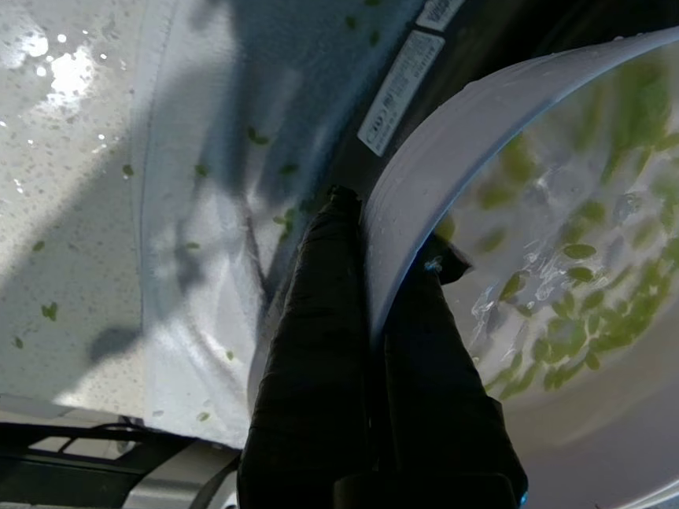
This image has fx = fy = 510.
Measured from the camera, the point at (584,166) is 15.8 cm away.
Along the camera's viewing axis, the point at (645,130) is 15.0 cm out.
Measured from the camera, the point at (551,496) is 16.4 cm away.
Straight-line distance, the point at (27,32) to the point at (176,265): 15.6 cm.
